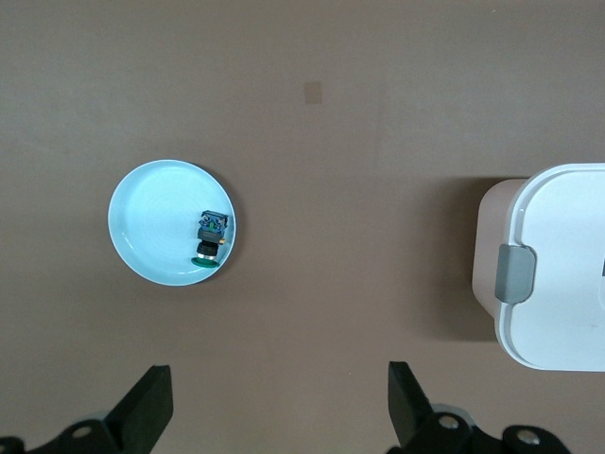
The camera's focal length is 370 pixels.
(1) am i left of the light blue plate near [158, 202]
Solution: No.
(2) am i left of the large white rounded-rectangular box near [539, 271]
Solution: Yes.
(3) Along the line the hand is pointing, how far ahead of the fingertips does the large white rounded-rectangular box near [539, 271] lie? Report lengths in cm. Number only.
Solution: 23
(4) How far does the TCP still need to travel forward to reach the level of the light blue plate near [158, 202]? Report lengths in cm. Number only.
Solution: 38
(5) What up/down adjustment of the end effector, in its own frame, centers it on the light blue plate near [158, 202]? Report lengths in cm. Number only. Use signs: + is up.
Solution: 7
